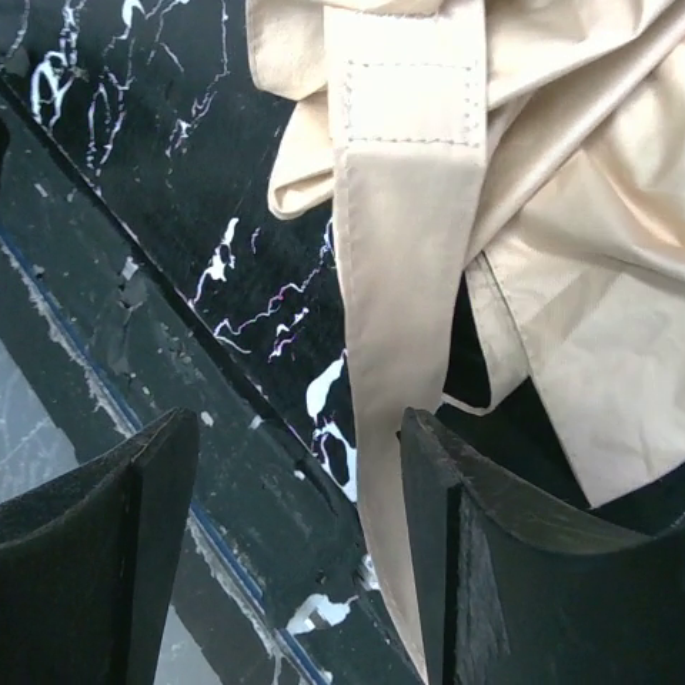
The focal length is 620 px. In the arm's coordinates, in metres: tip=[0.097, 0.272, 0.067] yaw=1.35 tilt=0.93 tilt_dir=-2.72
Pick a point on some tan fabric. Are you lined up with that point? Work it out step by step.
Tan fabric: pixel (681, 150)
Spot straight below the gripper: (411, 381)
Error right in the image: about 0.071 m
Error up in the image: about 0.061 m
Image right, in the arm's axes = (cos(yaw), sin(yaw)) = (cos(1.35), sin(1.35)) = (0.219, 0.976)
Image up, in the arm's axes = (-sin(yaw), cos(yaw)) = (-0.976, 0.219)
Move = error right * image right + error up * image up = 0.071 * (0.219, 0.976) + 0.061 * (-0.976, 0.219) = (-0.044, 0.083) m
Goal = tip + move = (0.097, 0.272) + (-0.044, 0.083) = (0.053, 0.355) m
Distance to move = sqrt((-0.044)^2 + 0.083^2) = 0.094 m
Lined up (within 0.02 m)? 0.094 >= 0.02, so no
